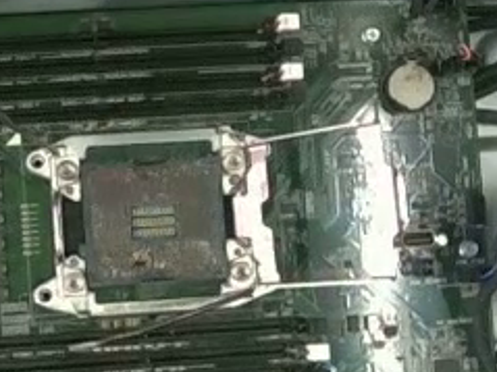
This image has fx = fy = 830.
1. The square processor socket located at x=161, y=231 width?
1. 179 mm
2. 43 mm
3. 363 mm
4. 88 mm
4. 88 mm
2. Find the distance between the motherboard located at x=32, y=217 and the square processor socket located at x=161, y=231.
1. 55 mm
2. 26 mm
1. 55 mm
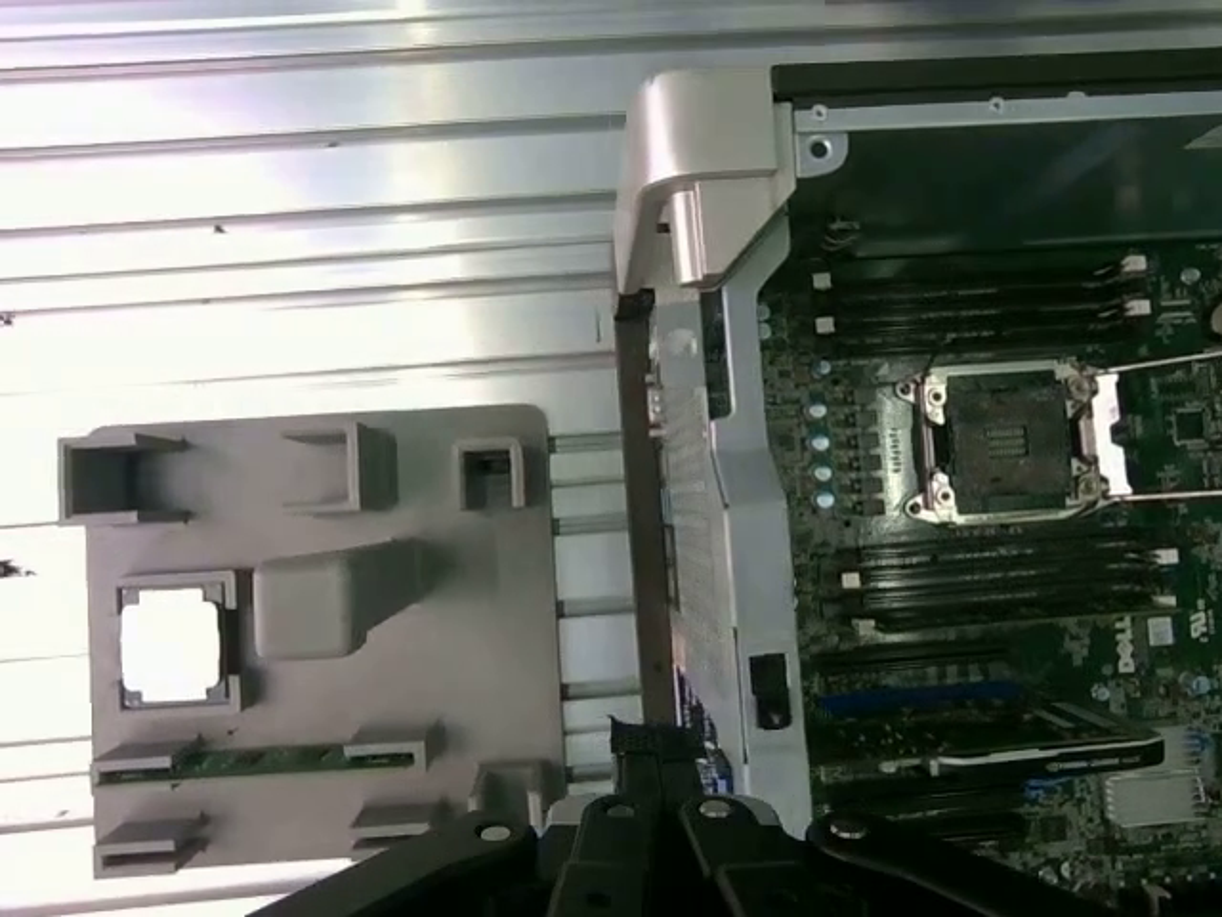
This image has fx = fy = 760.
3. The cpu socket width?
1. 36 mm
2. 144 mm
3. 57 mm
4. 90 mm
4. 90 mm
